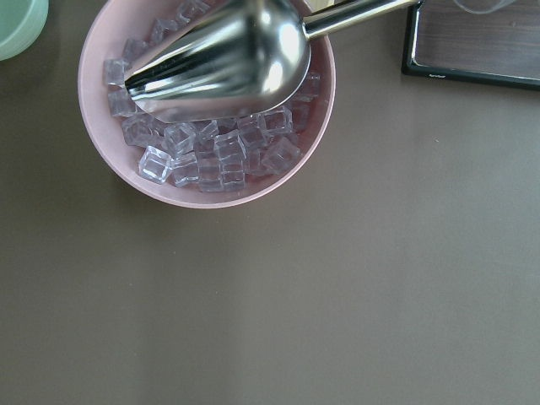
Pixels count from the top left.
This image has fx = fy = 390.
Q1. I'm checking: the spot at column 99, row 25 further than 17 cm from the camera? (Y/N)
A1. Y

Q2. What is the distance between the camera and the spot at column 147, row 385 (centimeters)?
A2. 38.9

Q3. Next: the spot at column 107, row 94 or the spot at column 315, row 294, which is closer to the camera?
A3. spot at column 107, row 94

Q4. the depth at the spot at column 34, row 382 (centimeters)?
A4. 39.0

Q5. Give me the depth of the spot at column 308, row 147. Measure in centimeters.
A5. 30.5

Q6. Quick one: depth of the spot at column 257, row 65 (centimeters)?
A6. 29.0

